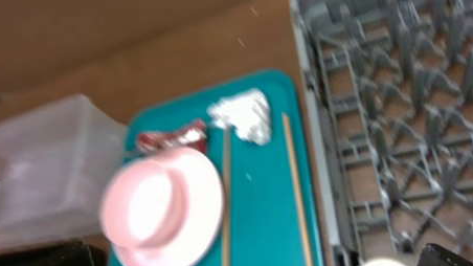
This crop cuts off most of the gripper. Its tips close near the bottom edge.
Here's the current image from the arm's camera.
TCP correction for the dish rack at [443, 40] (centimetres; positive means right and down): +23.5, -0.6
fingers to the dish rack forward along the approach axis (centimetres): 36.5
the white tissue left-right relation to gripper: left
